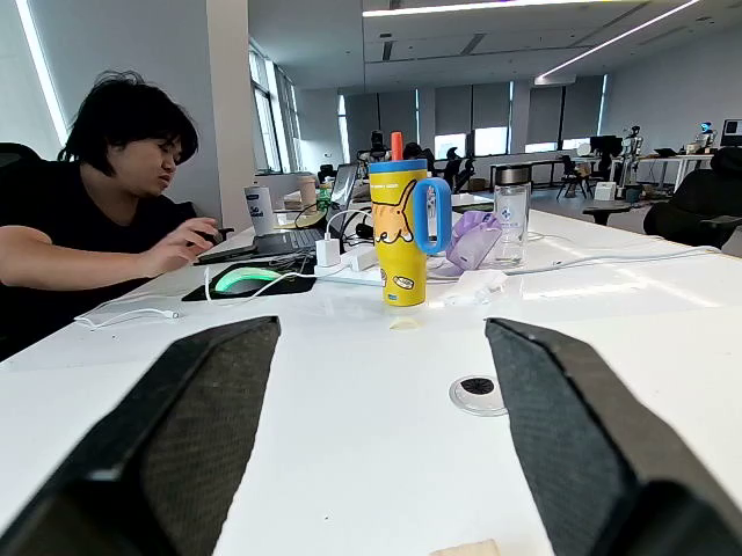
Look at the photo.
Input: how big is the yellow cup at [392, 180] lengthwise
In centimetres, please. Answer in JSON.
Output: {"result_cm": 20.4}
